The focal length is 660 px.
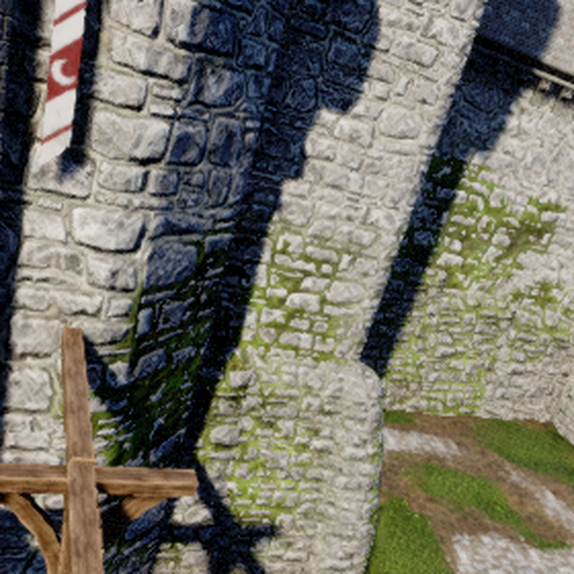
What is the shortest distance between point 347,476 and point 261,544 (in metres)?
2.69

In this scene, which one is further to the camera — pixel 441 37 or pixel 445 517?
pixel 445 517

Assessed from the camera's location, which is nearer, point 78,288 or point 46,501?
point 78,288

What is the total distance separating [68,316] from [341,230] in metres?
6.44

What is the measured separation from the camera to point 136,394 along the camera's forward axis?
11.0m

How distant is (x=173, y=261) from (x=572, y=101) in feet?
62.8

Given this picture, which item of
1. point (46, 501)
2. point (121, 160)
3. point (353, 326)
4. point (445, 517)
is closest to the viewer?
point (121, 160)

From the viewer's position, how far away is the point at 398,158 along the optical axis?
46.1ft

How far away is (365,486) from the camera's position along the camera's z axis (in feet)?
50.9

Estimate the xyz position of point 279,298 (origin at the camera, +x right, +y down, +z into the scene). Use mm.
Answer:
(-125, 341, 14415)

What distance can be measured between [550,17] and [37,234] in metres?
19.2

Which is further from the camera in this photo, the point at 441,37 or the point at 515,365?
the point at 515,365

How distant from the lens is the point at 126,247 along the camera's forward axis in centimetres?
967

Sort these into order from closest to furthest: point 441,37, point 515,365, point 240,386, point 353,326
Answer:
point 441,37 → point 240,386 → point 353,326 → point 515,365

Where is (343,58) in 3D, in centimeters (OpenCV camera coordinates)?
(109, -404, 1302)

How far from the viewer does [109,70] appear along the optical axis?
8806 millimetres

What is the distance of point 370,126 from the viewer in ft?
44.7

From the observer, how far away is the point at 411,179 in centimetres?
1431

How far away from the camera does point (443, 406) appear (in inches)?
1041

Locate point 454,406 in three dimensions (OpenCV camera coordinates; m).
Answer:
(7.01, 5.08, 26.60)

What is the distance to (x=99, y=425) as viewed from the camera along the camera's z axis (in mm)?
10563

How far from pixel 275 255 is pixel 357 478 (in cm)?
578

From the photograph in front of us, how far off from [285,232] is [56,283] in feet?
18.2
